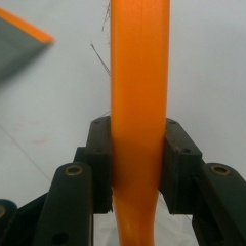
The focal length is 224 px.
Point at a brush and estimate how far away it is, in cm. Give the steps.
Location: (139, 77)
Endpoints: (111, 123), (165, 123)
Apparent span = 165 - 111 = 54 px
Physical span ≈ 2.1 cm
Distance = focal length * physical span / apparent span = 224 * 2.1 / 54 = 8.7 cm
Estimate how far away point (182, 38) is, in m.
0.23
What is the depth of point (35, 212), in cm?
6.6
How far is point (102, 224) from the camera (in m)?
0.18
